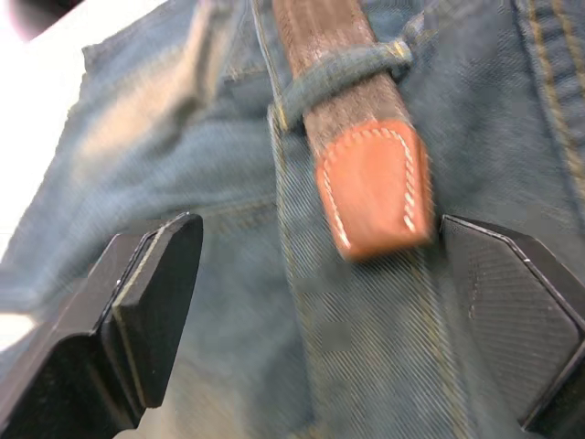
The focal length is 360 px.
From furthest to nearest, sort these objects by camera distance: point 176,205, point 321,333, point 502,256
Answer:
point 176,205 > point 321,333 > point 502,256

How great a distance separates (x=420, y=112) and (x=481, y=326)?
6.5cm

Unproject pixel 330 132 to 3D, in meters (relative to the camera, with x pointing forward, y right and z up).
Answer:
(0.111, 0.012, 0.027)

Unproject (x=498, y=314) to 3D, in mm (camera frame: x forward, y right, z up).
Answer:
(74, 43, -20)

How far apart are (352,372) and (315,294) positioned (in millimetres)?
25

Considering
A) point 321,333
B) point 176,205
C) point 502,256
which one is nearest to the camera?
point 502,256

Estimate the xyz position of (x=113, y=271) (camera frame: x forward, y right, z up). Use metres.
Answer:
(0.064, -0.032, -0.009)

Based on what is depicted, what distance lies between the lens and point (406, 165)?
0.316 feet

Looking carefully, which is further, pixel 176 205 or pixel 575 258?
pixel 176 205

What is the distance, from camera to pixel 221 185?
0.141 metres

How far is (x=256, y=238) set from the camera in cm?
12.8

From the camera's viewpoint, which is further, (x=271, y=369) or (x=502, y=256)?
(x=271, y=369)

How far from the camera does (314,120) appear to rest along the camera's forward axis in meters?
0.117

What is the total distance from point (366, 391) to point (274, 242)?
5.4cm

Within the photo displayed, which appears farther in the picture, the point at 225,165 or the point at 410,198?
the point at 225,165

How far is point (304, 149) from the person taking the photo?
12.5cm

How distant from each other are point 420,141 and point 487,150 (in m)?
0.020

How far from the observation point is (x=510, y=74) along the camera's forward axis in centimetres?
10.0

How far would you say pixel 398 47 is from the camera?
11.6 cm

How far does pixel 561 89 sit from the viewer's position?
3.64 inches

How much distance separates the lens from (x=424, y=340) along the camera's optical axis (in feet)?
0.308

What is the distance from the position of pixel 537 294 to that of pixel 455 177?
48mm

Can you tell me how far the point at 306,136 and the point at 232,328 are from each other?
7.0 cm
